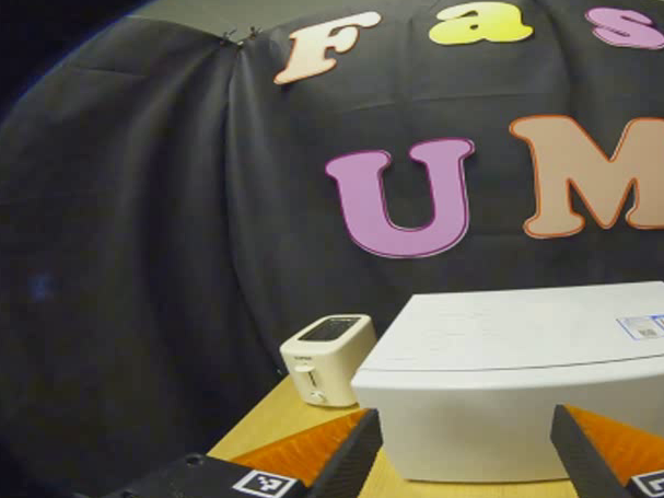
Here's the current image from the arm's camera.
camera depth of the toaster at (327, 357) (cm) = 56.7
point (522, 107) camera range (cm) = 55.9
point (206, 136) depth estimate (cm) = 85.3
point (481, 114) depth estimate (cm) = 59.8
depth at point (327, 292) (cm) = 76.8
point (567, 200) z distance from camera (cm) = 51.0
